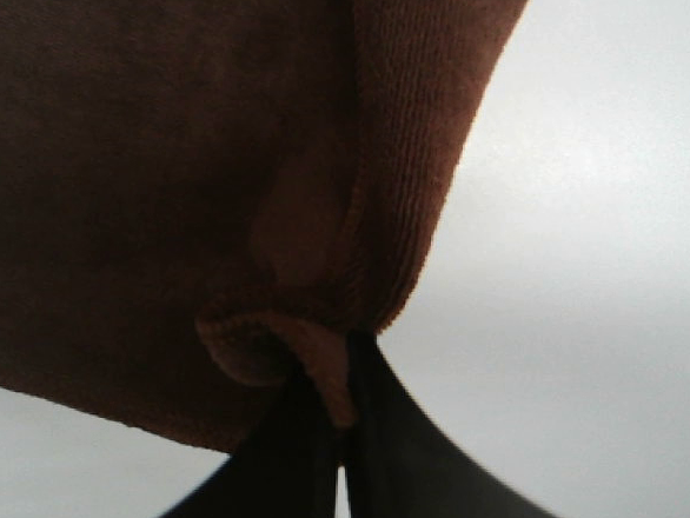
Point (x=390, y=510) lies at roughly 64 mm from the camera.
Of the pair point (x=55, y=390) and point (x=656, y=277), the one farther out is point (x=656, y=277).
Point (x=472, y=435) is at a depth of 215 mm.
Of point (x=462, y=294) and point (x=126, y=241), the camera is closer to point (x=126, y=241).
